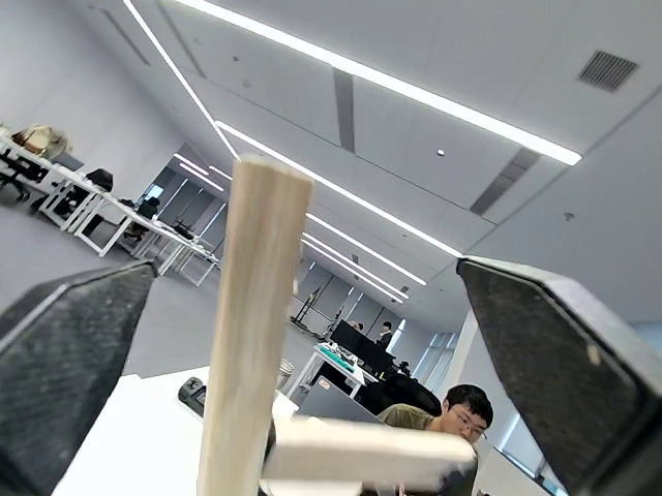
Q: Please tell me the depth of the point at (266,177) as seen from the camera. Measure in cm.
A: About 8.9 centimeters
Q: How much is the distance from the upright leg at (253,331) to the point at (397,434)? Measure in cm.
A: About 12.9 centimeters
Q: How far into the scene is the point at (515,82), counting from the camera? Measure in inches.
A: About 70.7 inches
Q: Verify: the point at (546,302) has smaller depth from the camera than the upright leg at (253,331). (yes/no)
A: Yes
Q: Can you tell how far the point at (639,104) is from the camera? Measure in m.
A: About 1.555 meters
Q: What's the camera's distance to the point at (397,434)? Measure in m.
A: About 0.179 meters
